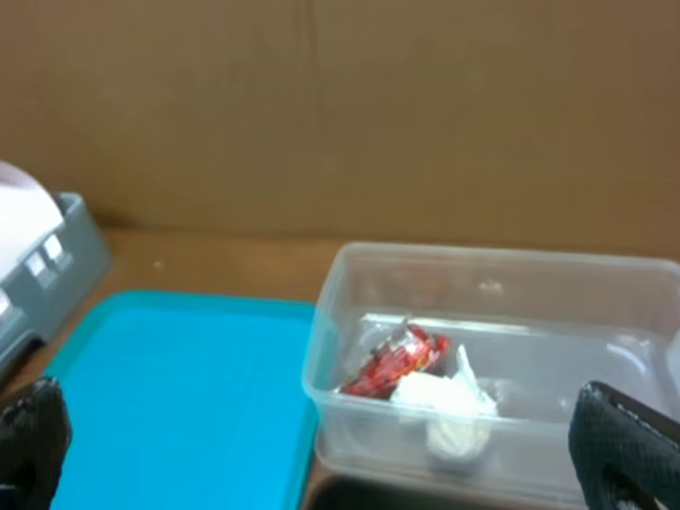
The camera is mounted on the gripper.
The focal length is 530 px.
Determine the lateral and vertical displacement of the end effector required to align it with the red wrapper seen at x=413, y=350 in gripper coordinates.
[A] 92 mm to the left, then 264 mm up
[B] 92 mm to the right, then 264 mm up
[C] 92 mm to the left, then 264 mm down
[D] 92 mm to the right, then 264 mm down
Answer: D
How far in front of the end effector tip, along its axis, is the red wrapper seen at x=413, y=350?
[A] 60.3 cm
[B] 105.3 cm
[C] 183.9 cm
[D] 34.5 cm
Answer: D
